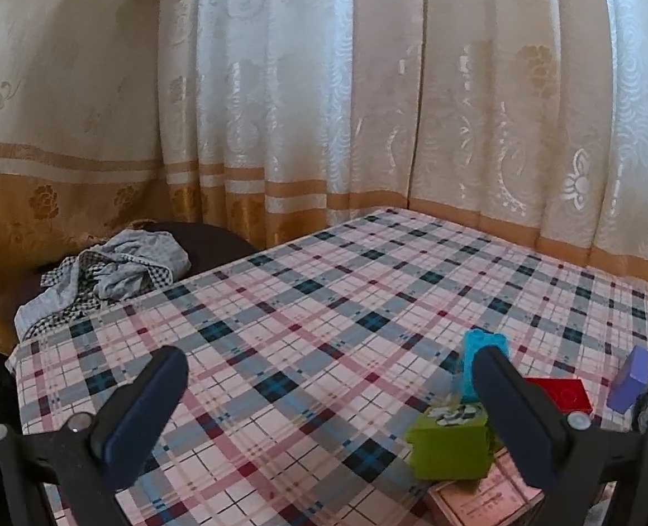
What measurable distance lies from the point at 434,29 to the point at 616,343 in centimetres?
47.7

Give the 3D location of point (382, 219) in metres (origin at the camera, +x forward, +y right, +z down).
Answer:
(0.530, 0.092, -0.069)

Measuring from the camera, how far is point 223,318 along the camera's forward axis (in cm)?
29.0

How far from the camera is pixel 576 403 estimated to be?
0.164m

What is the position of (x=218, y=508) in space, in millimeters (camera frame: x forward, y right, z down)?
(136, -54, 126)

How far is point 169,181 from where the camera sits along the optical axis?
37.80 inches

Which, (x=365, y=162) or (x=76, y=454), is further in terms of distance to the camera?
(x=365, y=162)

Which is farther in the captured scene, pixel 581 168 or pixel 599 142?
pixel 581 168

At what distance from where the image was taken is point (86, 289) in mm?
562

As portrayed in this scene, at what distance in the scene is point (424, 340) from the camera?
0.266 meters

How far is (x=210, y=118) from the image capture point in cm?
81.2

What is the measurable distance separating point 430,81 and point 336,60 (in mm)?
166

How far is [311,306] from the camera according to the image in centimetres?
31.2

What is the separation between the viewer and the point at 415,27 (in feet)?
1.378

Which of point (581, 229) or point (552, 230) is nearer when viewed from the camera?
point (581, 229)

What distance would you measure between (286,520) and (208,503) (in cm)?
4.1

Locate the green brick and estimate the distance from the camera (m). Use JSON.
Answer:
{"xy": [451, 445], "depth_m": 0.137}

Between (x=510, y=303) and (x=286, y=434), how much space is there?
25.6cm
